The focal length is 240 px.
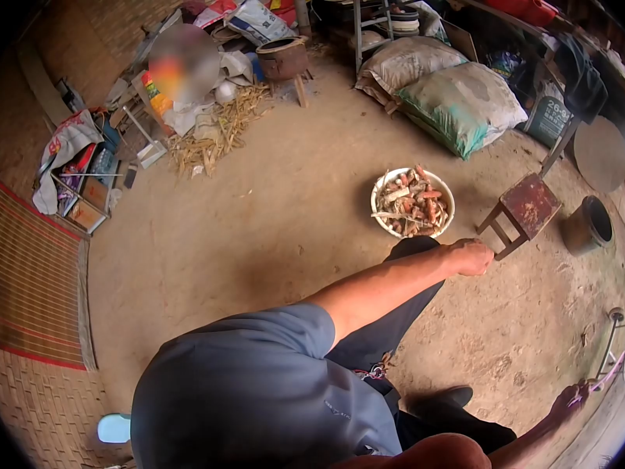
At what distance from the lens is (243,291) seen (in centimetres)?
102.2

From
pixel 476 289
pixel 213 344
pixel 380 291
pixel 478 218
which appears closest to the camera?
pixel 213 344

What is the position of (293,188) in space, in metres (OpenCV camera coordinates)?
(-0.099, -0.232, 1.209)

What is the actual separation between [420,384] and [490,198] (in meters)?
0.918

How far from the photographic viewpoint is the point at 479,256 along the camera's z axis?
1.248ft

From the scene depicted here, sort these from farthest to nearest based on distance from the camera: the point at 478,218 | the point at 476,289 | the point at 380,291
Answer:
the point at 478,218 > the point at 476,289 > the point at 380,291

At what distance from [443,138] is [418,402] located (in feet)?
4.000

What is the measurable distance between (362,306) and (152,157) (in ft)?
6.627

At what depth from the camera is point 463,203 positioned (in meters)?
0.969

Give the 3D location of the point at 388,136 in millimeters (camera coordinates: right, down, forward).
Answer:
(427, -553, 1234)

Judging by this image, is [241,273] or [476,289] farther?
[241,273]

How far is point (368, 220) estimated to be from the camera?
1.033 meters

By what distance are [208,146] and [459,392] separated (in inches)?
76.32

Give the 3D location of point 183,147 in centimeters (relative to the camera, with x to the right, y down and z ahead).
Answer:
(-96.6, -65.1, 152.5)

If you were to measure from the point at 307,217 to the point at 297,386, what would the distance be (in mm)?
936

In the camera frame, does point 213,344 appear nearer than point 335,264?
Yes

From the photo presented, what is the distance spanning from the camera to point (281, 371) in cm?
19.4

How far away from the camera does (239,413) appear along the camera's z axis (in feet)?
0.467

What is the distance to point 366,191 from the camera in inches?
44.17

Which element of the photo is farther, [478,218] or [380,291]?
[478,218]

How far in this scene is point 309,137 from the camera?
1.335m

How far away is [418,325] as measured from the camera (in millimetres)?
824

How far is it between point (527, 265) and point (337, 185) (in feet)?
3.339
